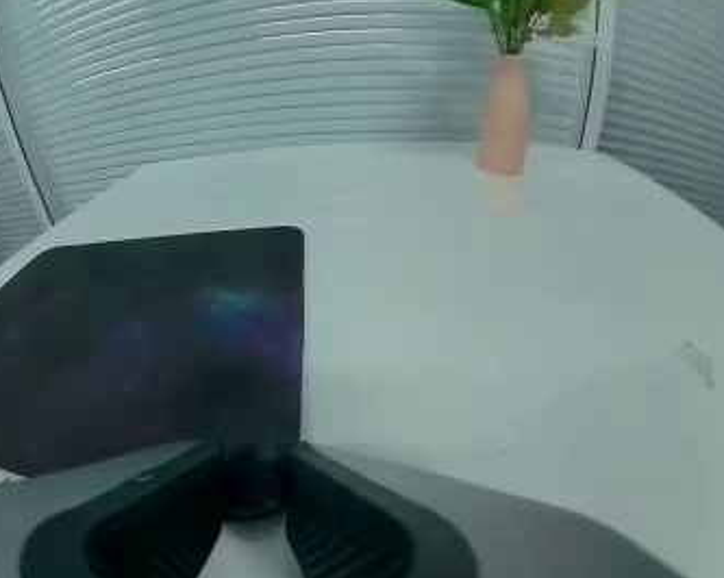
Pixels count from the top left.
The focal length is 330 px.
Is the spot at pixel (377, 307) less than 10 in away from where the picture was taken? yes
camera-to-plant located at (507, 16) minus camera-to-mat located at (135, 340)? about 5.3 in
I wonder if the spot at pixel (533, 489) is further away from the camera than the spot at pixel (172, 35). no
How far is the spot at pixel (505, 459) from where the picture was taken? about 4.9 in
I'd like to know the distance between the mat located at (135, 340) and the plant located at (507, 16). about 17.4 in
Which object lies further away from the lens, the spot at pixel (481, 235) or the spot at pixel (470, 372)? the spot at pixel (481, 235)
